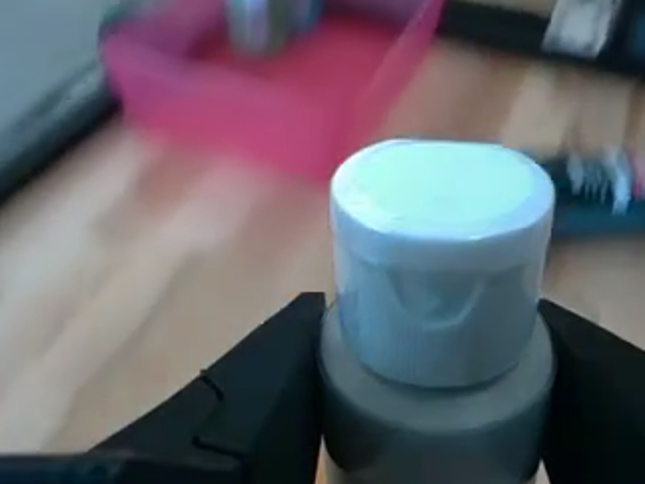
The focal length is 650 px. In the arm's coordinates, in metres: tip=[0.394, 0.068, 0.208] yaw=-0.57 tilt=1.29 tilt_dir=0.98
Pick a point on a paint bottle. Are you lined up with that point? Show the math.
Paint bottle: pixel (436, 355)
Going straight down, the gripper lands at: (424, 322)
Offset right in the image ~ -0.003 m
Offset up in the image ~ -0.025 m
Image right, in the arm's axes = (cos(yaw), sin(yaw)) = (cos(-0.57), sin(-0.57)) = (0.842, -0.540)
Image up, in the arm's axes = (-sin(yaw), cos(yaw)) = (0.540, 0.842)
Move = offset right * image right + offset up * image up = -0.003 * (0.842, -0.540) + (-0.025) * (0.540, 0.842) = (-0.016, -0.019) m
Target = tip + move = (0.394, 0.068) + (-0.016, -0.019) = (0.378, 0.049) m
Distance to move = sqrt((-0.016)**2 + (-0.019)**2) = 0.025 m
Lined up (within 0.02 m)? 0.025 >= 0.02, so no
